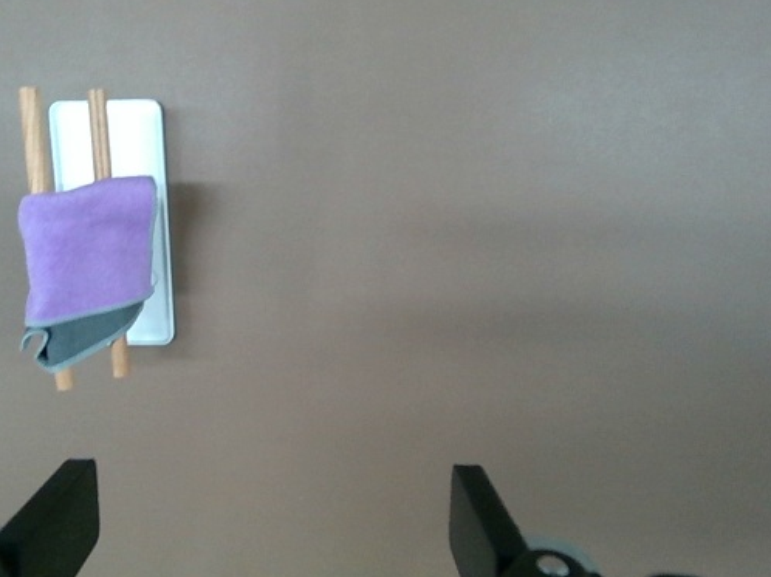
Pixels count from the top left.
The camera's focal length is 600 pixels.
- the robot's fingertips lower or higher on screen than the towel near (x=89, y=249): Lower
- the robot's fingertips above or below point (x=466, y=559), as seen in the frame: Above
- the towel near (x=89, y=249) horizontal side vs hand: Left
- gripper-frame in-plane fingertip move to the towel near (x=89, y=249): 165 millimeters left; 52 millimeters up
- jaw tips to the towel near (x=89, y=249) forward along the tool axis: 304 millimeters
